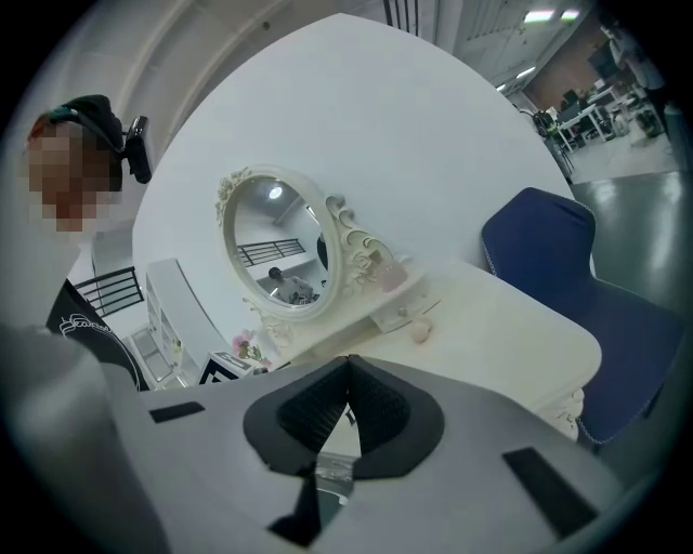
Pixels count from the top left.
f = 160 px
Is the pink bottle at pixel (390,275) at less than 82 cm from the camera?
Yes

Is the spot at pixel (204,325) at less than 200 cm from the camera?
Yes

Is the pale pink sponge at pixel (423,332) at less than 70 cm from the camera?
Yes

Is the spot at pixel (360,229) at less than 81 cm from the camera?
Yes

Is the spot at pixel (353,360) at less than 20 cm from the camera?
Yes

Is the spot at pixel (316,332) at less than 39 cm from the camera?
No

